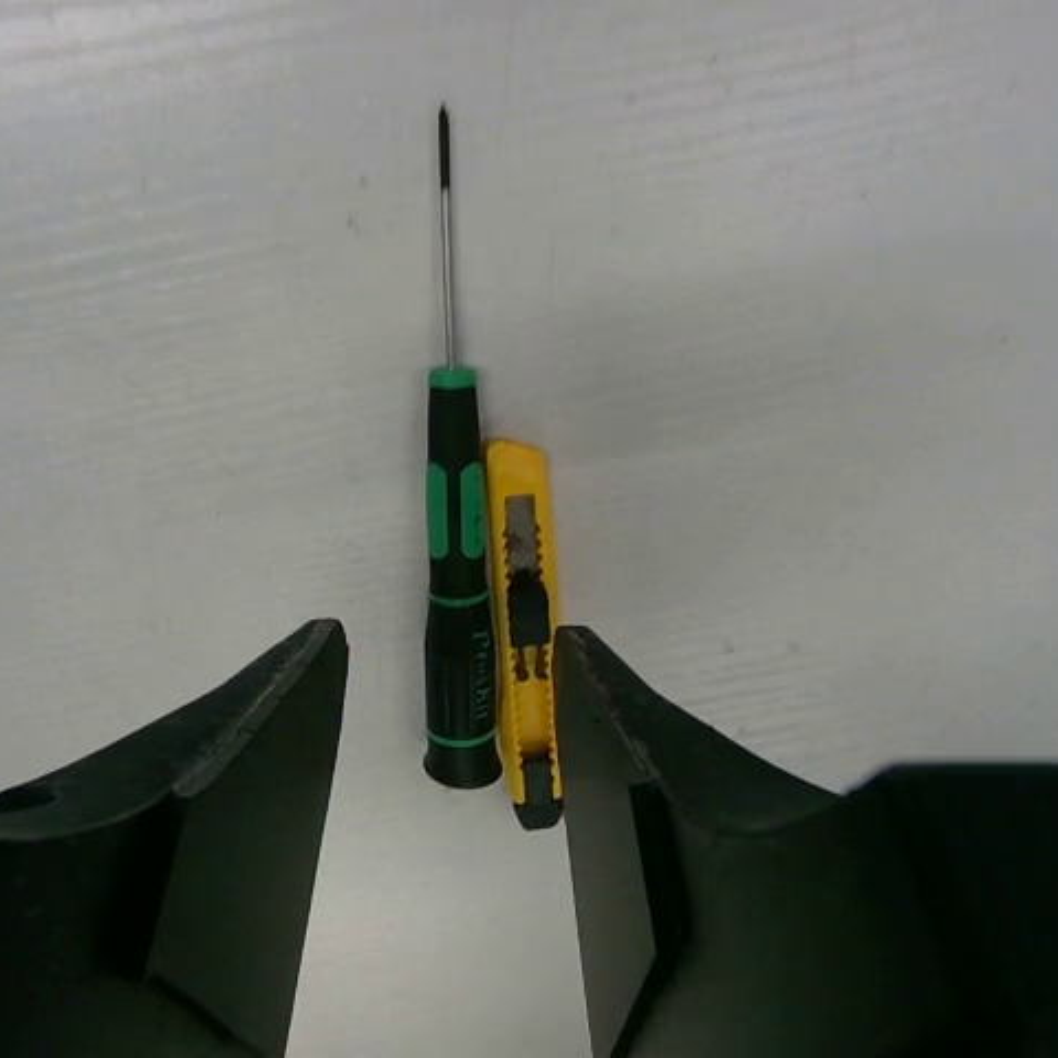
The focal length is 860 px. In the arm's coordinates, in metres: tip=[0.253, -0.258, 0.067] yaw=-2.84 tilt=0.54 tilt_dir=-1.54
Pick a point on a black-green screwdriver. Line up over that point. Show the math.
Black-green screwdriver: at (459, 660)
Spot straight below the gripper: (421, 552)
Gap right in the image ≈ 0.007 m
Gap up in the image ≈ -0.024 m
Image right, in the arm's axes = (cos(yaw), sin(yaw)) = (cos(-2.84), sin(-2.84)) = (-0.955, -0.297)
Image up, in the arm's axes = (-sin(yaw), cos(yaw)) = (0.297, -0.955)
Move = gap right · image right + gap up · image up = 0.007 · (-0.955, -0.297) + (-0.024) · (0.297, -0.955) = (-0.014, 0.021) m
Target = tip + move = (0.253, -0.258) + (-0.014, 0.021) = (0.239, -0.237) m
Length of the move = √((-0.014)² + 0.021²) = 0.025 m
Lined up to begin with (within 0.02 m)? 0.025 ≥ 0.02, so no
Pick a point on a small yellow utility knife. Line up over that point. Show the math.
Small yellow utility knife: at (519, 483)
Spot straight below the gripper: (421, 552)
Gap right in the image ≈ 0.022 m
Gap up in the image ≈ 0.013 m
Image right, in the arm's axes = (cos(yaw), sin(yaw)) = (cos(-2.84), sin(-2.84)) = (-0.955, -0.297)
Image up, in the arm's axes = (-sin(yaw), cos(yaw)) = (0.297, -0.955)
Move = gap right · image right + gap up · image up = 0.022 · (-0.955, -0.297) + 0.013 · (0.297, -0.955) = (-0.017, -0.019) m
Target = tip + move = (0.253, -0.258) + (-0.017, -0.019) = (0.236, -0.277) m
Length of the move = √((-0.017)² + (-0.019)²) = 0.025 m
Lined up to begin with (within 0.02 m)? 0.025 ≥ 0.02, so no
